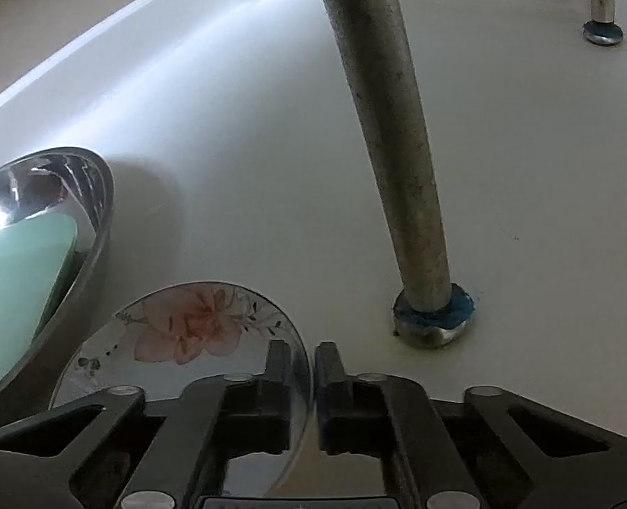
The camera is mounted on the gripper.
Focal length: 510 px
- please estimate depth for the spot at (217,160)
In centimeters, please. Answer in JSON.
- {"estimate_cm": 29.4}
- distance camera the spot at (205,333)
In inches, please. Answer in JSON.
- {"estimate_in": 7.2}
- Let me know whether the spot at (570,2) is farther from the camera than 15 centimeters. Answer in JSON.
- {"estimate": true}
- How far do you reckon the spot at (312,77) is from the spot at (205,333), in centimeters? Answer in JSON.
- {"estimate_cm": 21.1}
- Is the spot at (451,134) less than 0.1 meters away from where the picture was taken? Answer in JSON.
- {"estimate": false}
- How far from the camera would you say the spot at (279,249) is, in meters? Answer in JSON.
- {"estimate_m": 0.233}
